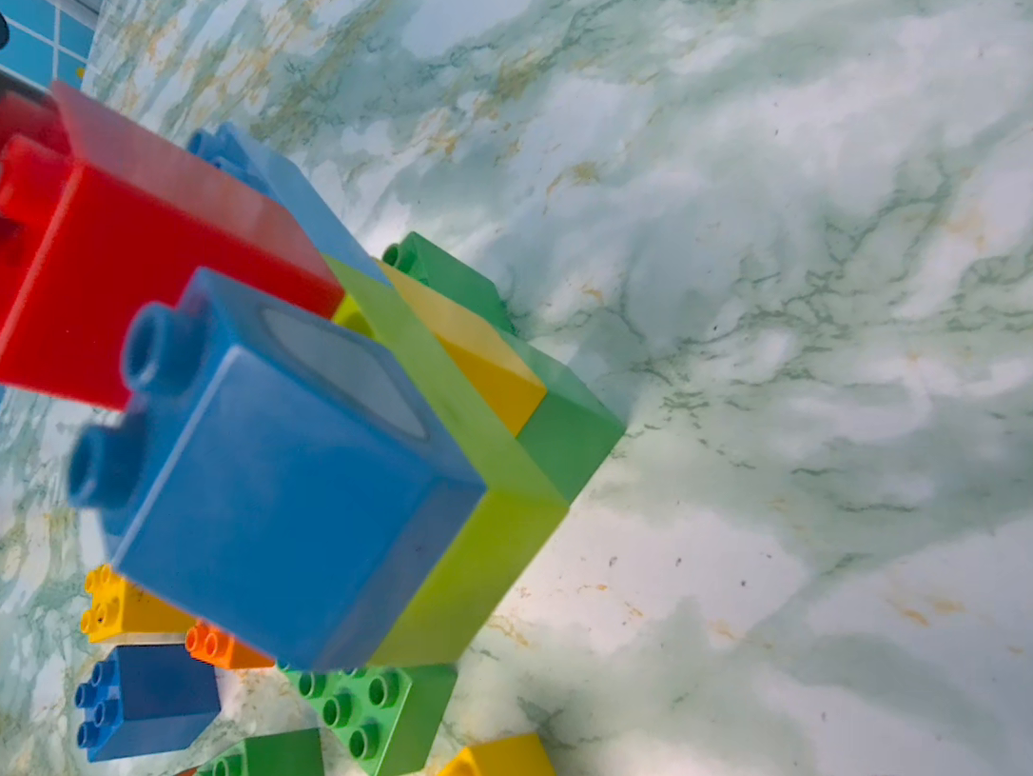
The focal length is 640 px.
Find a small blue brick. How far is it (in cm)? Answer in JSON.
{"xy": [283, 487], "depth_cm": 7.1}
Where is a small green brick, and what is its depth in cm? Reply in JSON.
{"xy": [379, 709], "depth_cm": 18.9}
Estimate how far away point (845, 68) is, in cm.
16.4
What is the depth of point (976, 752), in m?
0.12
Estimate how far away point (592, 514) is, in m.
0.18
